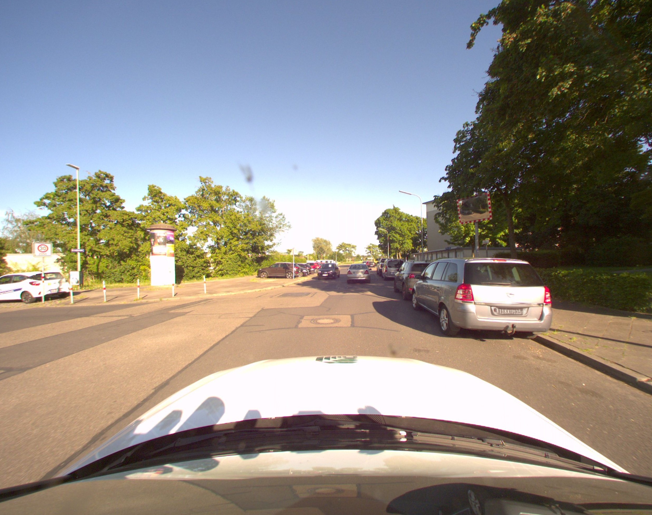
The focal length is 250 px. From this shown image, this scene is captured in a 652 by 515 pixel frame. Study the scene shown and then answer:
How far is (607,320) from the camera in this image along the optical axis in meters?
5.46

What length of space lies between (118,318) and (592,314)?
43.0ft

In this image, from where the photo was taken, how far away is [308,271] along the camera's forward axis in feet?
95.0

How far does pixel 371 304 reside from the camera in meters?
8.89

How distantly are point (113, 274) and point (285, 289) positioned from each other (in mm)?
15458

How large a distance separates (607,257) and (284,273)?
3584 cm

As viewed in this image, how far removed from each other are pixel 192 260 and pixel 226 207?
24.4ft

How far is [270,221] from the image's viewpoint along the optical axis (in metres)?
32.7

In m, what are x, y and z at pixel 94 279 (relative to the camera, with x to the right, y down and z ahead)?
(-19.04, 1.82, 21.50)

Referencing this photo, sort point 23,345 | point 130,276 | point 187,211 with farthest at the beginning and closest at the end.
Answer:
1. point 187,211
2. point 130,276
3. point 23,345

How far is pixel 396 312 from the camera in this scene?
740 centimetres

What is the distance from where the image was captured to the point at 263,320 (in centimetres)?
690

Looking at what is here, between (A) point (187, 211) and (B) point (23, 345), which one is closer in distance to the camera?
(B) point (23, 345)

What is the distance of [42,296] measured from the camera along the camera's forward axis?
13055mm

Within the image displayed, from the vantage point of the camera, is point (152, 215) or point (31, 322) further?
point (152, 215)

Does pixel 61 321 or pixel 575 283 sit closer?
pixel 575 283

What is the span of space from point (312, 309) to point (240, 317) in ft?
7.22

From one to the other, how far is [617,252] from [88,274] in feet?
170

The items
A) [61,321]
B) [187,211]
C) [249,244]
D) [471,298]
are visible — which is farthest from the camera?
[249,244]

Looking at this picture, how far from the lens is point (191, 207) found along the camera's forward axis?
26.2 m

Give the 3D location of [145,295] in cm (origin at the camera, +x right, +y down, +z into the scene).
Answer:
(-962, 201, 1387)

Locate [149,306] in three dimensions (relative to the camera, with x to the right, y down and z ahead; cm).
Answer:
(-692, 192, 1020)

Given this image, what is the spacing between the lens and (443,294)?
17.0ft
